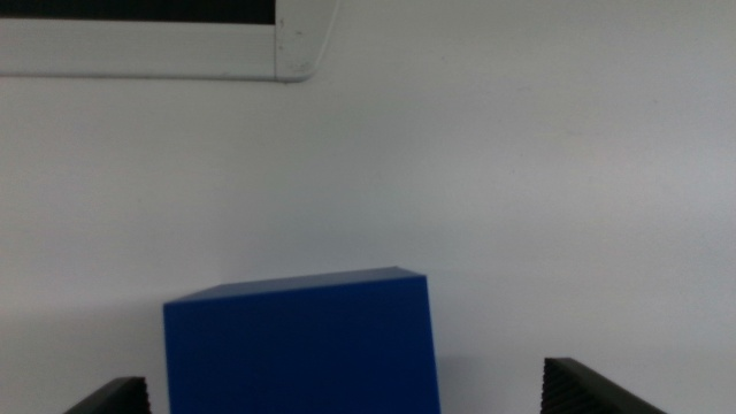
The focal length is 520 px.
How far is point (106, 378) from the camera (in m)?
0.151
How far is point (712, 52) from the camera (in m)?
0.149
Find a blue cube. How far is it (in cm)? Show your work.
Pixel: (301, 343)
Endpoints: (165, 340), (432, 340)
Size in the image = 432 − 165 = 267 px
True size ≈ 5.9 cm
Depth = focal length × true size ÷ size in the image = 520 × 5.9 ÷ 267 = 11.5 cm
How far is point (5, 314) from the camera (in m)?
0.151
